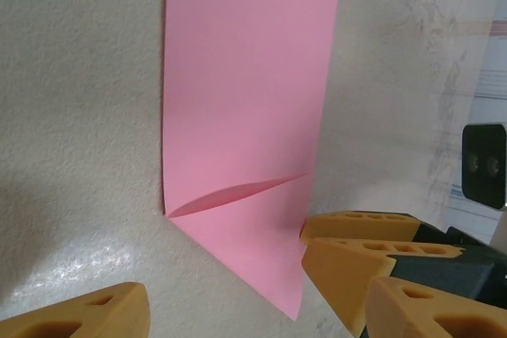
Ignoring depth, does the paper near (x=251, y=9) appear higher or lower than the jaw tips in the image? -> The paper near (x=251, y=9) is higher in the image.
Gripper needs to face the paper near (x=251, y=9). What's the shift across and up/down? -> The alignment correction needed for the paper in the tool frame is 0.1 centimeters to the left and 6.5 centimeters up.
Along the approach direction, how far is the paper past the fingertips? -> Along the tool axis, the paper sits beyond the tool tip by 8.2 centimeters.
